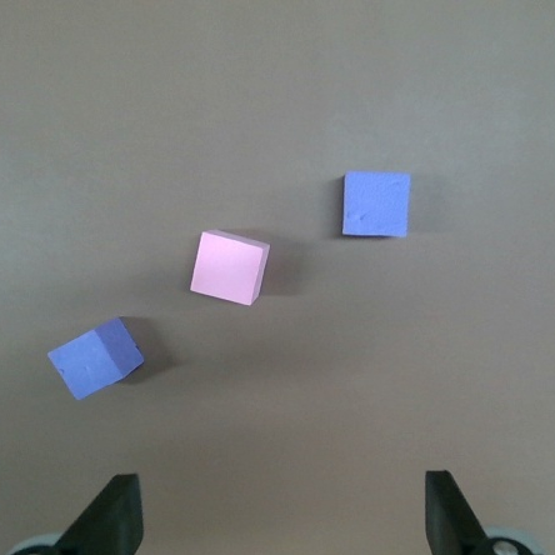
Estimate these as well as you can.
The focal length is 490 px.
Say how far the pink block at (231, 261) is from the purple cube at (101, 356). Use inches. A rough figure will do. About 7 inches.
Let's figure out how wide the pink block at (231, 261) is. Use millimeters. About 67 millimeters.
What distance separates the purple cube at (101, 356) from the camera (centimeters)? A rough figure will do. About 49 centimeters.
